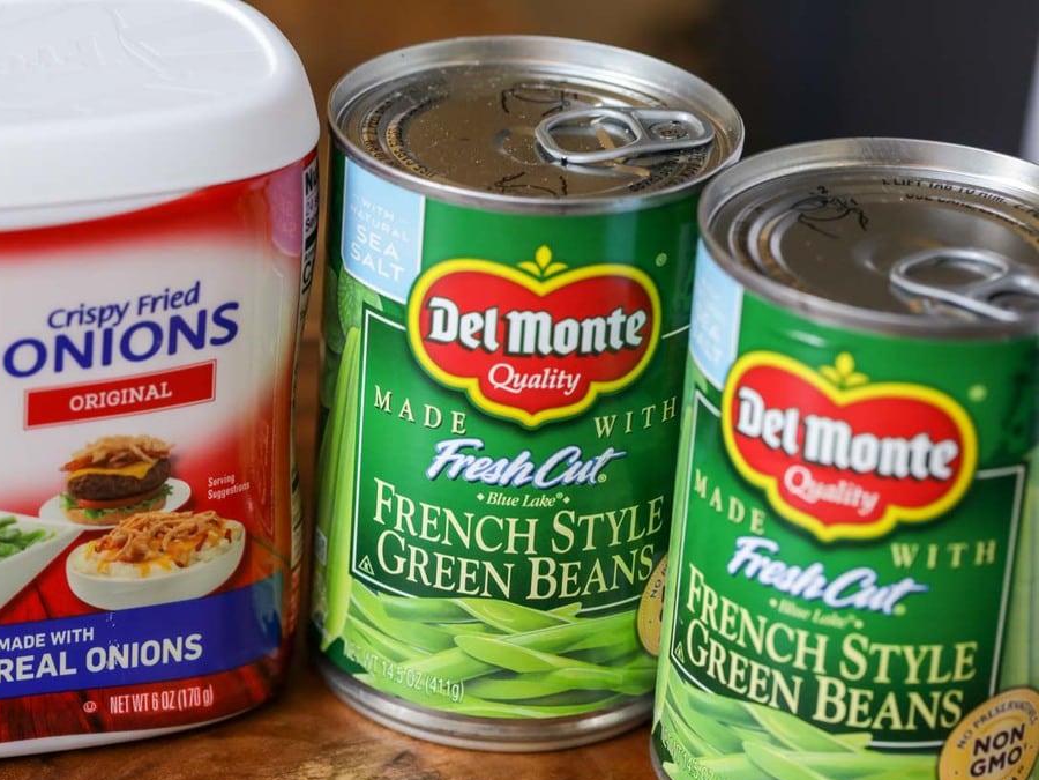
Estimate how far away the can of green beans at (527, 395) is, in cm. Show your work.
Opposite edges: (540, 35), (513, 750)
Real size ≈ 13.1 cm
Size in pixels = √((540 − 513)² + (750 − 35)²) = 716 px
Focal length ≈ 3460 px
Distance = focal length × real size ÷ size in pixels = 3460 × 13.1 ÷ 716 = 63.3 cm
